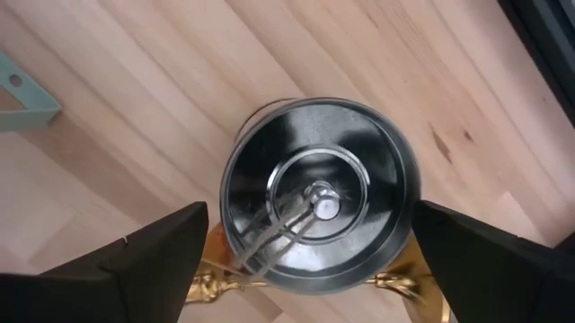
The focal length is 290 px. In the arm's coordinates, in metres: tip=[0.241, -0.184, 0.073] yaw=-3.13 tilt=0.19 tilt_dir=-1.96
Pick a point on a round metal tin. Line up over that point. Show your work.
Round metal tin: at (320, 194)
Spot straight below the gripper: (313, 212)
Error right in the image ≈ 0.001 m
Error up in the image ≈ 0.009 m
Image right, in the arm's axes = (cos(yaw), sin(yaw)) = (cos(-3.13), sin(-3.13)) = (-1.000, -0.012)
Image up, in the arm's axes = (-sin(yaw), cos(yaw)) = (0.012, -1.000)
Move = error right · image right + error up · image up = 0.001 · (-1.000, -0.012) + 0.009 · (0.012, -1.000) = (-0.001, -0.009) m
New position = tip + move = (0.241, -0.184) + (-0.001, -0.009) = (0.240, -0.193) m
Distance to move = √((-0.001)² + (-0.009)²) = 0.009 m
Already lined up (within 0.02 m)? 0.009 < 0.02, so yes
